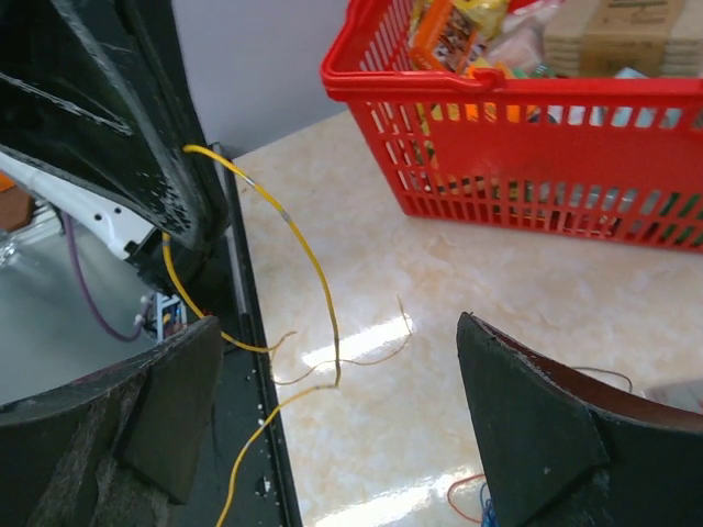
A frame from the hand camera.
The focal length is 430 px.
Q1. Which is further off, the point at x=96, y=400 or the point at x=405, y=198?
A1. The point at x=405, y=198 is the more distant one.

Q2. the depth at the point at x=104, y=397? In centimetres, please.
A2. Around 7.8 cm.

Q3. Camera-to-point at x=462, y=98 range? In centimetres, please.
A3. About 33.7 cm from the camera.

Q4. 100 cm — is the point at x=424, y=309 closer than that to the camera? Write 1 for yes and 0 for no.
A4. 1

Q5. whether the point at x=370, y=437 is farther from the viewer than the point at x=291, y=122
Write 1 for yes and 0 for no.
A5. 0

